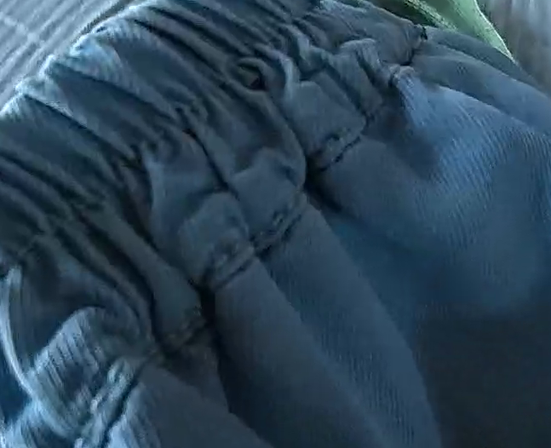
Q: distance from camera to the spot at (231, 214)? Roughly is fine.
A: About 9 cm.
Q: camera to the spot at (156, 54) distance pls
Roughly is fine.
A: About 9 cm.
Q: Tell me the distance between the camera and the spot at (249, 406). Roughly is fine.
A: About 8 cm.
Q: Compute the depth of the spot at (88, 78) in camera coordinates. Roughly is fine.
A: About 9 cm.
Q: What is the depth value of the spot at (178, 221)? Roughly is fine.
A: About 9 cm.
